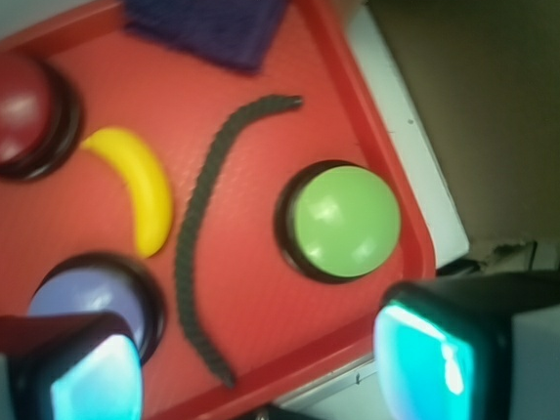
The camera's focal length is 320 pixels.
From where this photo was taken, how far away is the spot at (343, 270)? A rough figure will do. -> ~206 mm.
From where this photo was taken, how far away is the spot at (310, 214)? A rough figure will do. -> ~205 mm.
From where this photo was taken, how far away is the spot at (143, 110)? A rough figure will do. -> ~221 mm.
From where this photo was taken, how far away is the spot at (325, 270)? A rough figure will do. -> ~204 mm.
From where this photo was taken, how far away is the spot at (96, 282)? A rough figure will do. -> ~184 mm.
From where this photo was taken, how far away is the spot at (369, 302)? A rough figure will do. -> ~246 mm.
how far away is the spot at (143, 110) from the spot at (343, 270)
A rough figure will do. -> ~175 mm.
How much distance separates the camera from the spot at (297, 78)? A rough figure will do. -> ~246 mm.
